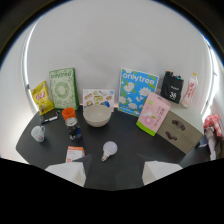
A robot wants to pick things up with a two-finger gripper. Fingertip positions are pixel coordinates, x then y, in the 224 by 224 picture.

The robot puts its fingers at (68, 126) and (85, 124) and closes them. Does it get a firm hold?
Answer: No

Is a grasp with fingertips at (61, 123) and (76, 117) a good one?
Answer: No

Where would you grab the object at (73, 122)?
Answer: [[65, 129], [81, 124]]

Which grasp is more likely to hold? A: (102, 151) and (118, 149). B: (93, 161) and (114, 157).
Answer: A

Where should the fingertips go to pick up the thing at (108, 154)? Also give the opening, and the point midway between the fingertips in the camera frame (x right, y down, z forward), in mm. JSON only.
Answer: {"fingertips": [[104, 143], [114, 158]], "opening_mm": 83, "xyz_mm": [-11, 155, 335]}

